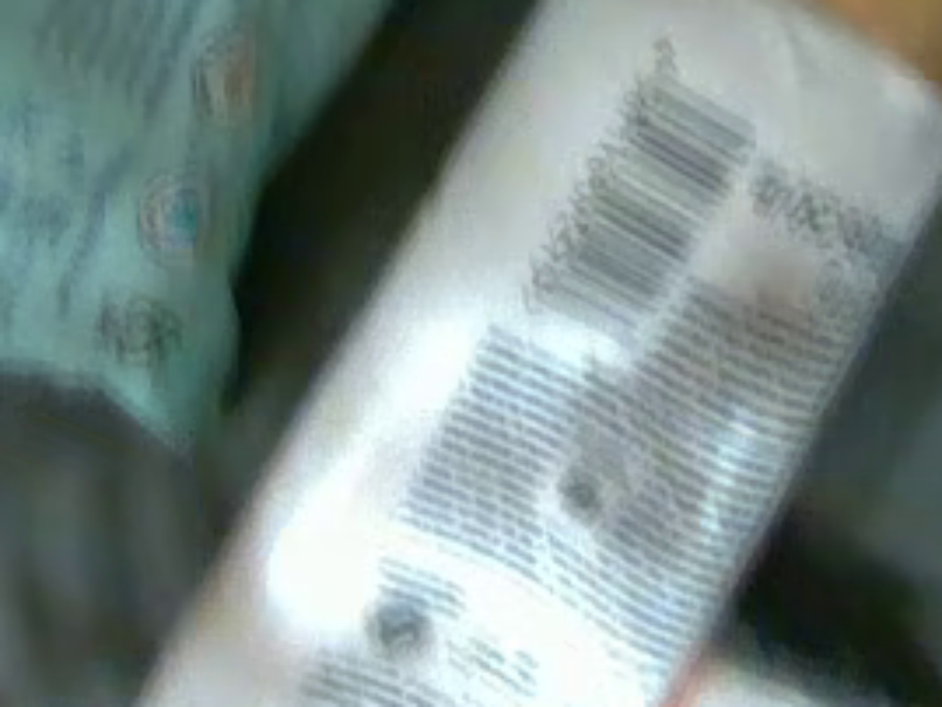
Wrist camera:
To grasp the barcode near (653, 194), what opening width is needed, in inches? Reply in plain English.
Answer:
A gripper closing on the barcode near (653, 194) needs an opening of about 0.5 inches.
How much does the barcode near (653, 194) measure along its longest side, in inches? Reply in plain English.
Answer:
The estimated length of the barcode near (653, 194) is 1.0 inches.
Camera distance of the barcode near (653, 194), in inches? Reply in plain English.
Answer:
The distance from the camera to the barcode near (653, 194) comes out to 4.5 inches.
